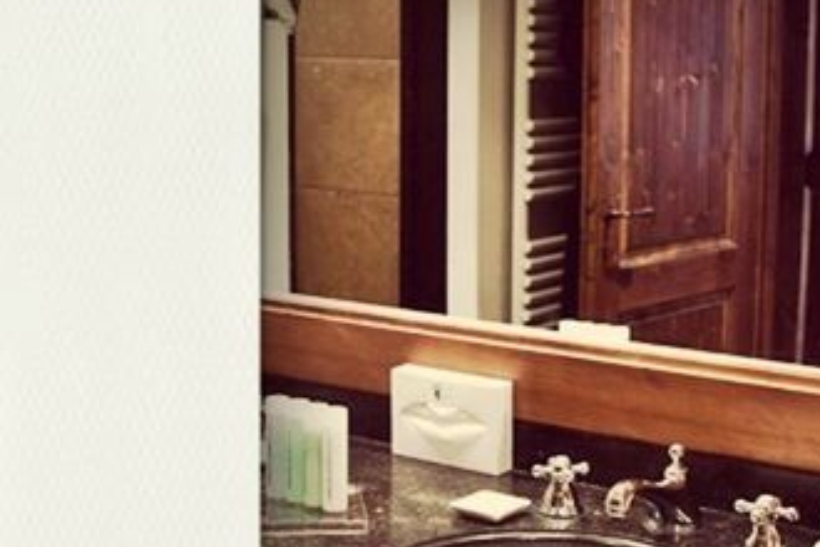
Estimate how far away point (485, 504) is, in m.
1.621
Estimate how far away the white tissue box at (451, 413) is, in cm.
174.5
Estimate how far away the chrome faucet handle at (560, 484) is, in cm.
162.8
